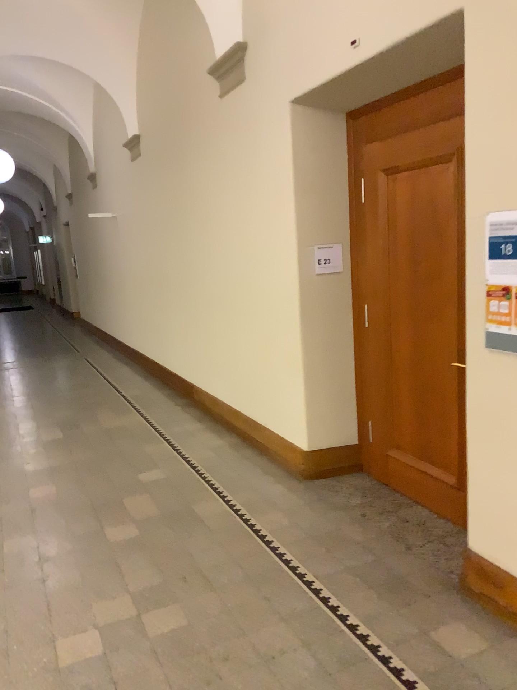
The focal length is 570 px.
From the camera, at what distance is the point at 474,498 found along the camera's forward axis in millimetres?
2691

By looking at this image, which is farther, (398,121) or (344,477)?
(344,477)

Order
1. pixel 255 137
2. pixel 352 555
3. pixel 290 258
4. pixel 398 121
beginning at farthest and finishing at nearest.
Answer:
pixel 255 137 > pixel 290 258 > pixel 398 121 > pixel 352 555

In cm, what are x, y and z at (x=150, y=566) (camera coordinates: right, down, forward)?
(-60, 129, 322)

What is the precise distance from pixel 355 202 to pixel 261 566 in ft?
8.14

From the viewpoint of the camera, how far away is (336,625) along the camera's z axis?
8.61 ft

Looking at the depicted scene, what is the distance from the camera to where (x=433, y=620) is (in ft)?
8.60

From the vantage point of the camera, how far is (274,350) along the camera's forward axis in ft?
14.8

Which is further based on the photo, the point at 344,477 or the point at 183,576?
the point at 344,477

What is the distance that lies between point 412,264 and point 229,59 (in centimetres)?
241

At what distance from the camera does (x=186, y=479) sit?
4.38m

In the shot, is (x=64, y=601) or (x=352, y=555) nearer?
(x=64, y=601)

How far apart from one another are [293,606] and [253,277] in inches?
104

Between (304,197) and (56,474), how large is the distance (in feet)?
9.57

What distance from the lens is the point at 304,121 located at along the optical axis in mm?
3887

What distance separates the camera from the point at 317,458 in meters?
4.28

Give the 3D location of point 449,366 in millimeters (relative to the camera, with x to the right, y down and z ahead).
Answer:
(1123, 170, 3330)

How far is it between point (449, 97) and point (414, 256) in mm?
915

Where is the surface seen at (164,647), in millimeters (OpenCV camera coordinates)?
(-418, 1388, 2561)

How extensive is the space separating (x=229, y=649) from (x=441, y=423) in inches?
70.3

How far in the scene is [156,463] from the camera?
4715 mm

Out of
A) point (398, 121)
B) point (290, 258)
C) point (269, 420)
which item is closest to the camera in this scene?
point (398, 121)

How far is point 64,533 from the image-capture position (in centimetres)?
366
